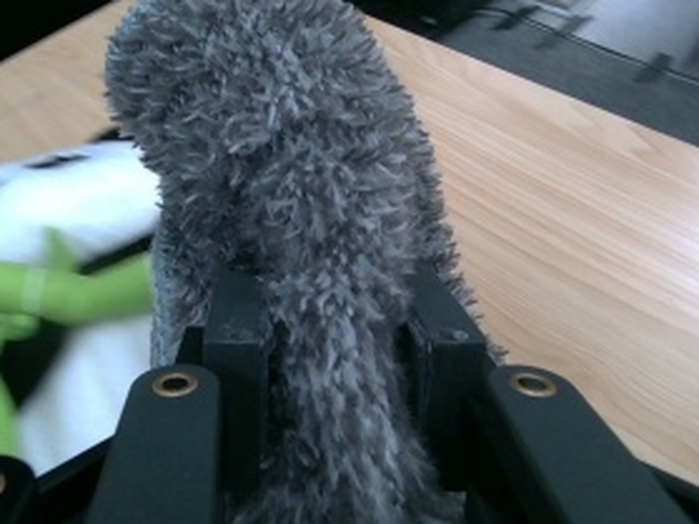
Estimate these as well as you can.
> i need the depth for the grey cloth at (286, 191)
85 millimetres
> Say how far the spot at (18, 141) is from the spot at (339, 169).
397 millimetres
> Which is further into the scene, the spot at (339, 169) or the spot at (18, 141)?
The spot at (18, 141)
> What's the depth of the spot at (554, 184) in this frame?
349 millimetres
> Depth reading at the spot at (156, 144)?
89 millimetres
> How far back from the lens is the spot at (492, 427)?
70 millimetres
> From this vantage point, how far off is the spot at (21, 216)?
194 millimetres
